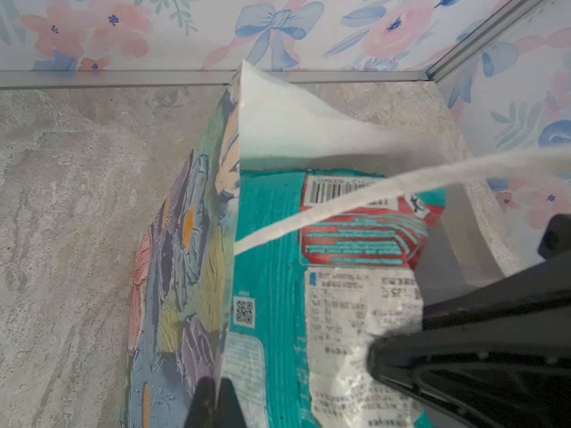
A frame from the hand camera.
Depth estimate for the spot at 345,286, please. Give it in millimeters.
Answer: about 125 millimeters
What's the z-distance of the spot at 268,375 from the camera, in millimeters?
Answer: about 130 millimeters
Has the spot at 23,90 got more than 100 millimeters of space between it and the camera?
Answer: yes
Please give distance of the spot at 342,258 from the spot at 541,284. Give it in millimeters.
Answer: about 63 millimeters
